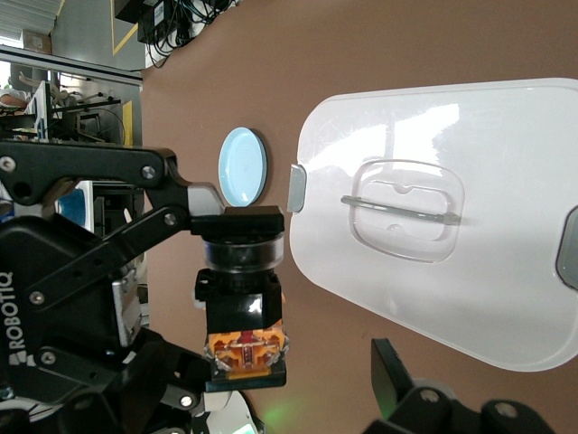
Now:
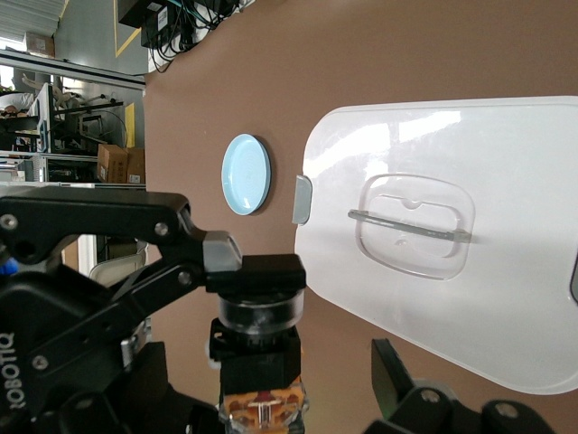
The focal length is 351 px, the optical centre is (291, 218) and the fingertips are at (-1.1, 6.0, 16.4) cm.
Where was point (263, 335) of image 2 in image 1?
[244, 275]
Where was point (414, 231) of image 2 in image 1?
[405, 214]
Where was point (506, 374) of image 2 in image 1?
[492, 352]
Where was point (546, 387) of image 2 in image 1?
[533, 364]
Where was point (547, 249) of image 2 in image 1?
[534, 228]
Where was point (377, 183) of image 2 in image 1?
[370, 169]
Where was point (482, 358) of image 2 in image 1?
[468, 336]
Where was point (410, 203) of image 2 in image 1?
[402, 188]
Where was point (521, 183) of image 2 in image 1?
[509, 165]
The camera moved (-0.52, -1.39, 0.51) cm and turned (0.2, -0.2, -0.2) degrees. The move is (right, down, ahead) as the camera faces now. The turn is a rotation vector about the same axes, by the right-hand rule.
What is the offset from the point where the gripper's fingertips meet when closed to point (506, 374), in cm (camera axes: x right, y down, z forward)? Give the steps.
Same point in image 1: (492, 352)
Lens distortion: small
Corrected for the turn = (492, 352) rotated by (-0.2, 0.2, 0.2) degrees = (493, 354)
Shift in y = 354 - 374 = -20 px
Pixels from centre = 354 - 218 = 136 px
Depth = (focal length × move down - pixels from centre × move ahead) / shift = (351 × (-1.39) - 136 × 0.51) / (-20) = (-487.89 - 69.36) / (-20) = -557.25 / (-20) = 27.9 cm
Right of the camera ≈ 17.3 cm
Down from the camera ≈ 12.6 cm
From the fingertips = (right, down, depth) - fingertips = (17.3, 12.6, 27.9) - (-1.1, 6.0, 16.4) = (18.4, 6.6, 11.5) cm
Between the fingers? no
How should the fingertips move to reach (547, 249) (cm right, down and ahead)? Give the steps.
Same point in image 1: (534, 228)
Lens distortion: small
Corrected for the turn = (534, 228) rotated by (-0.2, 0.2, 0.2) degrees = (536, 230)
Shift in y = 230 - 249 = -19 px
Pixels from centre = 230 - 218 = 12 px
Depth = (focal length × move down - pixels from centre × move ahead) / shift = (351 × (-1.39) - 12 × 0.51) / (-19) = (-487.89 - 6.12) / (-19) = -494.01 / (-19) = 26.0 cm
Right of the camera ≈ 19.3 cm
Down from the camera ≈ 2.3 cm
From the fingertips = (right, down, depth) - fingertips = (19.3, 2.3, 26.0) - (-1.1, 6.0, 16.4) = (20.4, -3.7, 9.6) cm
Between the fingers? no
